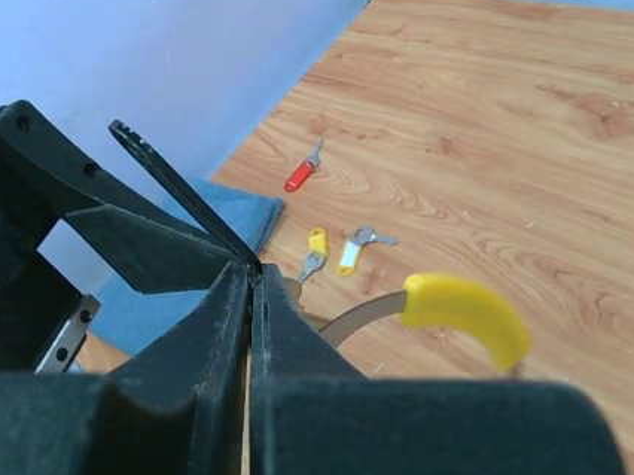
(1) Between the red key at (301, 167) and the spot at pixel (316, 67), which is nearer the lens?
A) the spot at pixel (316, 67) B) the red key at (301, 167)
Solution: B
(2) Depth of the spot at pixel (235, 51) from the viewer?
A) 36.1 cm B) 54.5 cm C) 123.8 cm D) 82.1 cm
Solution: D
(3) Measure how much further back the spot at pixel (255, 42) is relative to the spot at pixel (24, 335).
A) 97.5 cm B) 156.5 cm C) 60.8 cm D) 251.0 cm
Solution: C
(4) From where the camera is, is the spot at pixel (582, 122) the more distant one compared to the spot at pixel (319, 45)?
A) No B) Yes
Solution: A
(5) How far away from the viewer does the spot at pixel (476, 75) sit?
A) 70.2 cm B) 101.2 cm C) 210.1 cm D) 145.8 cm
Solution: A
